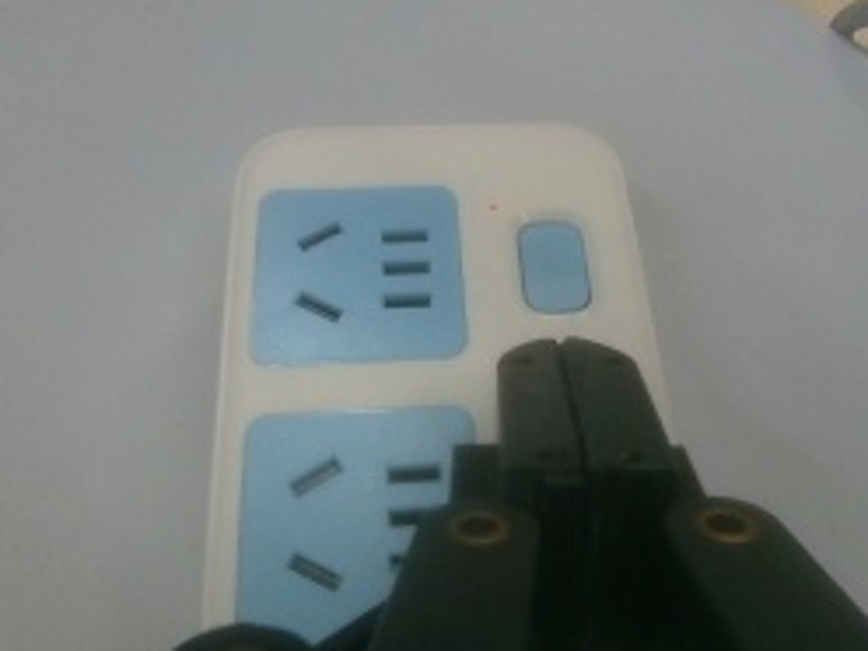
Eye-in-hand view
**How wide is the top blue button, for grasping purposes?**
12 mm

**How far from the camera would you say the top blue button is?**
131 mm

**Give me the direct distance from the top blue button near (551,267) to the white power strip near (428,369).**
28 mm

